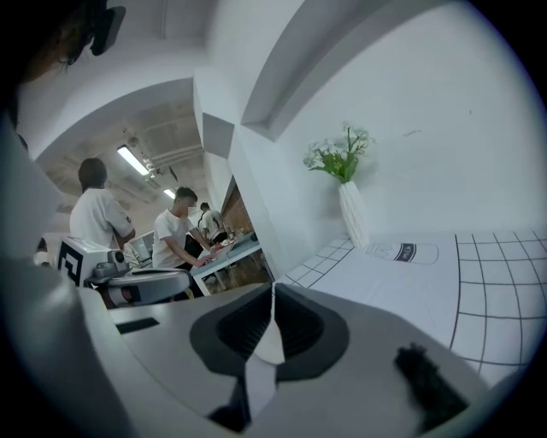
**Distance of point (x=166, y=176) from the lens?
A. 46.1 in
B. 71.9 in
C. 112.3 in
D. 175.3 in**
C.

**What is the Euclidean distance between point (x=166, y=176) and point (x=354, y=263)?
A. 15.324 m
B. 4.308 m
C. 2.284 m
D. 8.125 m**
B.

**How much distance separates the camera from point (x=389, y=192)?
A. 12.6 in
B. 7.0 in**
A.

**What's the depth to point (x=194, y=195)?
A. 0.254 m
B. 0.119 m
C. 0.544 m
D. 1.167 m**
D.

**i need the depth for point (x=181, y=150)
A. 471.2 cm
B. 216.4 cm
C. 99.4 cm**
B.

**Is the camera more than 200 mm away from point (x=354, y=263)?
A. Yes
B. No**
A.

